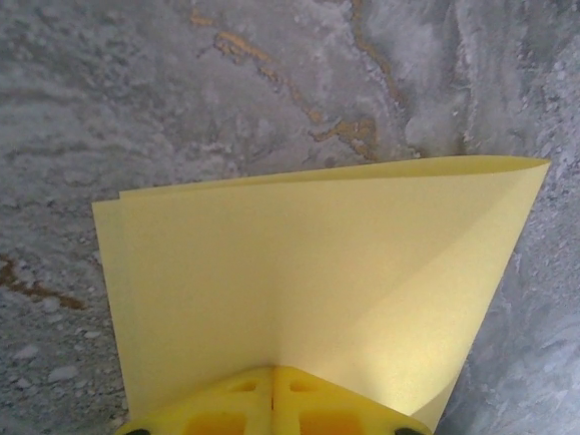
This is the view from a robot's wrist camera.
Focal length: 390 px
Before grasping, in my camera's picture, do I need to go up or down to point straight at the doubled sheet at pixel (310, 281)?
Up.
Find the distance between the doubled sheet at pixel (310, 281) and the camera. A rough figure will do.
8 cm.
